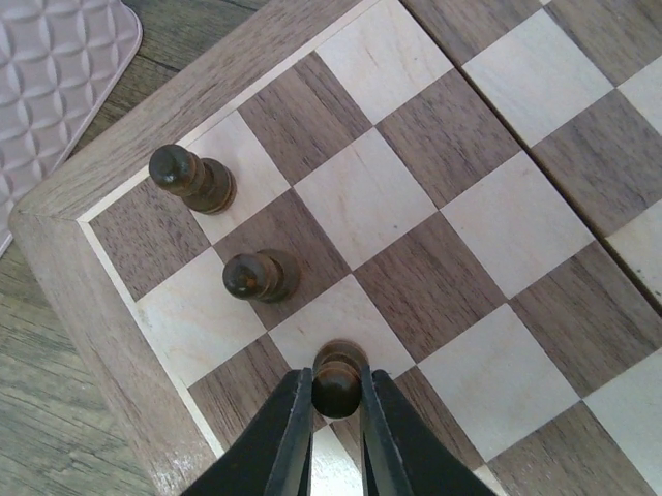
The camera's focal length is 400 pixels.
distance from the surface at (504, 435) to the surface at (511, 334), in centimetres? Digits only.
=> 2.7
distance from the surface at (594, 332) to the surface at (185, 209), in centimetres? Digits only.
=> 11.9
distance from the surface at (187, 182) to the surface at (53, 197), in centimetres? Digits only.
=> 6.3
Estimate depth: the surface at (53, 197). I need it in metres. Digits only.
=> 0.130
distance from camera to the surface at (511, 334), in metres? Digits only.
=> 0.107
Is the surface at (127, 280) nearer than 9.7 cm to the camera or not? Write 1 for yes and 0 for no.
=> 0
